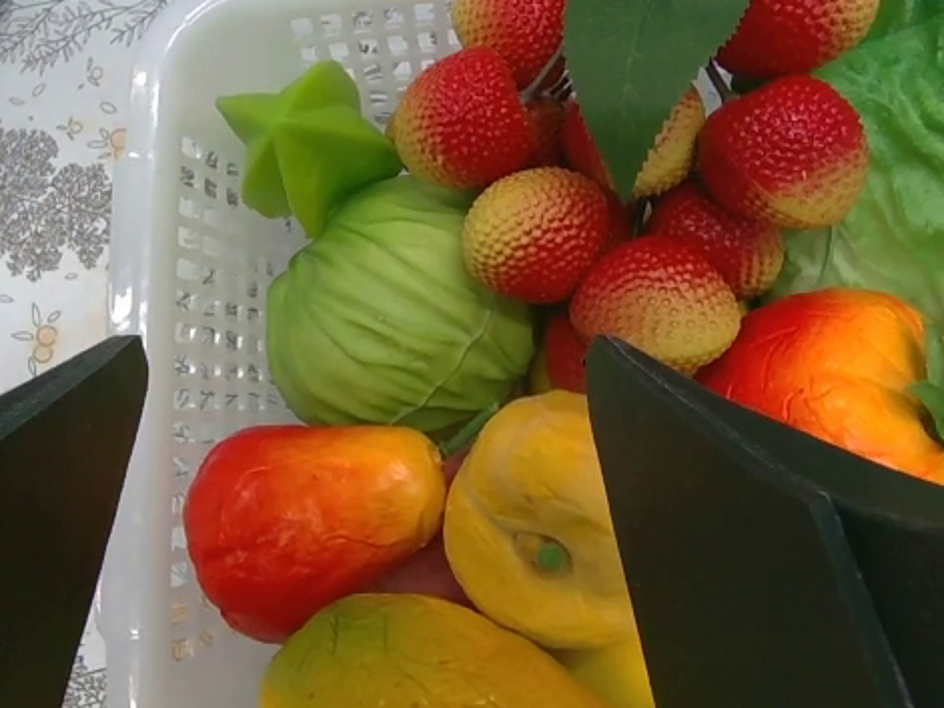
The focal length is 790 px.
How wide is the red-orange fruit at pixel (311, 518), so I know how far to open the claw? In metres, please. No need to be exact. About 0.07 m, judging by the image.
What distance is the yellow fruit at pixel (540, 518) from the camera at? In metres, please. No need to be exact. It's 0.18 m away.
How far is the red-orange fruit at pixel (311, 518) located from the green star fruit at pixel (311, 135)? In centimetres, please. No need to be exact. Somewhere around 10 cm.
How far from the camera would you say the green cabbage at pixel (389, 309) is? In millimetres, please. Depth: 227 mm.
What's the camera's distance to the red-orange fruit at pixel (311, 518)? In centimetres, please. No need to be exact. Depth: 21 cm.
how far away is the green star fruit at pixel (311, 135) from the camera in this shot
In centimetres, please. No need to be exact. 22 cm or so.
